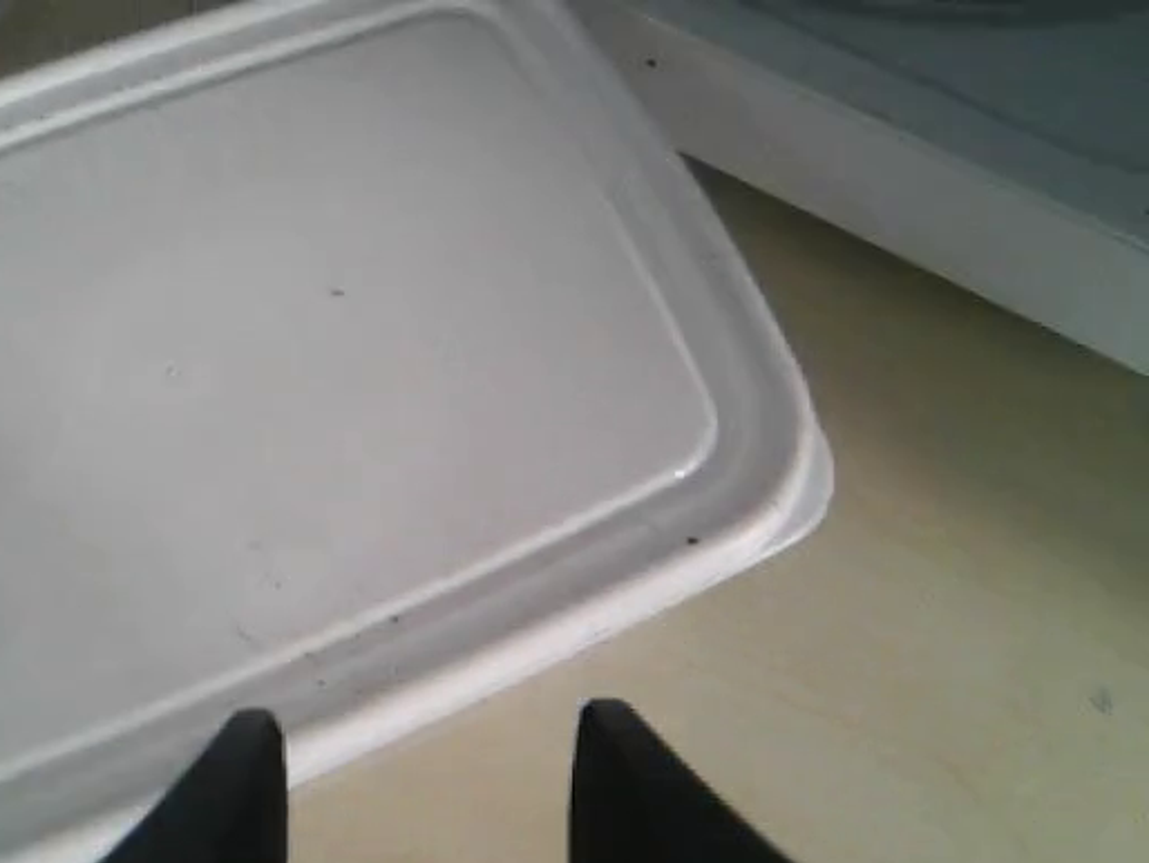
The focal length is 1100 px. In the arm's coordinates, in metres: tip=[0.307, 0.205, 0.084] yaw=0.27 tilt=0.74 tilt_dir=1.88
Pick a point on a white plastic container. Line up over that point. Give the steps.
White plastic container: pixel (302, 358)
Going straight down, the gripper lands at: (434, 844)
Error right in the picture ≈ -0.023 m
Error up in the picture ≈ 0.075 m
Picture right, in the arm's axes = (cos(yaw), sin(yaw)) = (cos(0.27), sin(0.27)) = (0.964, 0.267)
Picture up, in the arm's axes = (-sin(yaw), cos(yaw)) = (-0.267, 0.964)
Move = error right * picture right + error up * picture up = -0.023 * (0.964, 0.267) + 0.075 * (-0.267, 0.964) = (-0.042, 0.066) m
Target = tip + move = (0.307, 0.205) + (-0.042, 0.066) = (0.265, 0.271) m
Length of the move = sqrt((-0.042)^2 + 0.066^2) = 0.078 m
Lined up before the move (within 0.02 m)? 0.078 >= 0.02, so no
